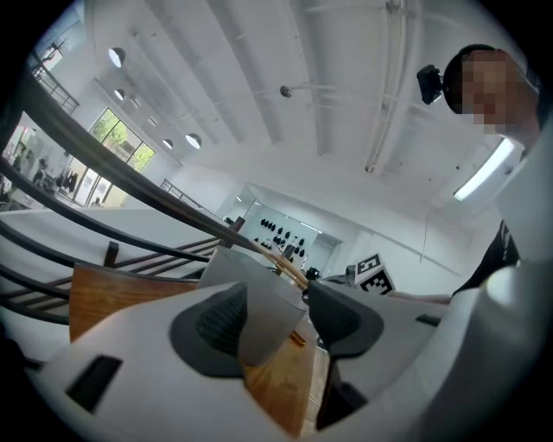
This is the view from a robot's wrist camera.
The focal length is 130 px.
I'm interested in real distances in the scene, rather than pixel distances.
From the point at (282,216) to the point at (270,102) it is 3.55 m.
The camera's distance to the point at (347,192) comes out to 2.40 m.
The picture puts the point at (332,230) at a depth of 4.08 m.
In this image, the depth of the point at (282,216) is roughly 4.79 m.
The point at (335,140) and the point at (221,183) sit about 3.35 m from each other.
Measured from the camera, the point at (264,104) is 2.50 m away.
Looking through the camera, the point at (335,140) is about 2.46 m away.
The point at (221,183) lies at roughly 3.79 m from the camera.
